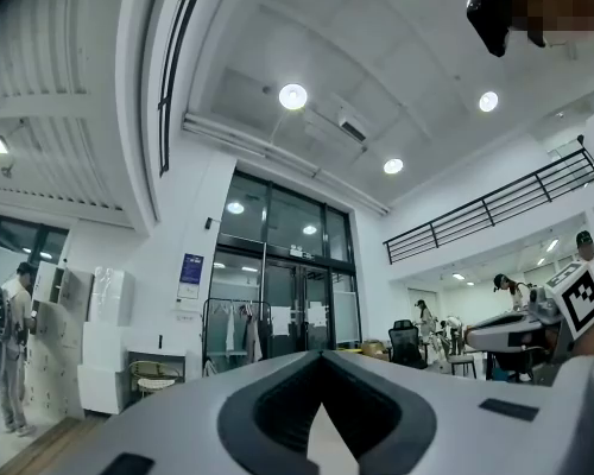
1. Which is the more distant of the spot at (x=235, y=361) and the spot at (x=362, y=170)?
spot at (x=362, y=170)
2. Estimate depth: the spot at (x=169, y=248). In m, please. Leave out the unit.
2.38
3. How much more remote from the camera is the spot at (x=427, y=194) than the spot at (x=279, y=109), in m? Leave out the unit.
0.58
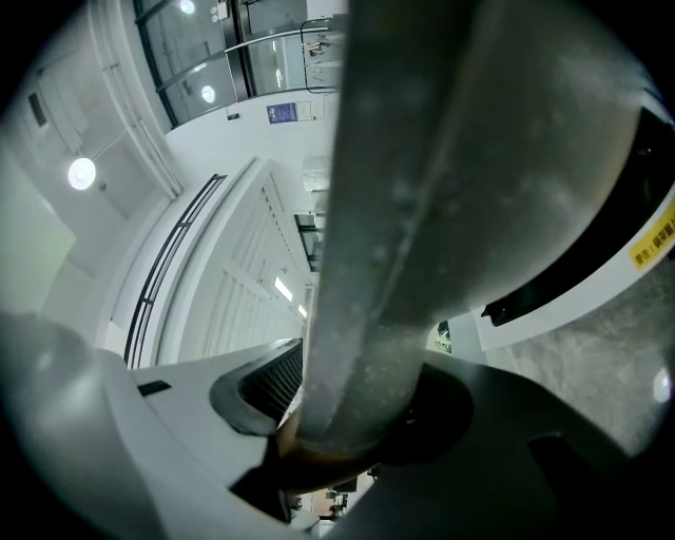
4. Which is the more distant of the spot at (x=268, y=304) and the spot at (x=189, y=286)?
spot at (x=268, y=304)
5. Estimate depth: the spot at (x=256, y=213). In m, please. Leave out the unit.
2.71
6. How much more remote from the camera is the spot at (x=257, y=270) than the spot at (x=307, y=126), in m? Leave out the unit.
1.08
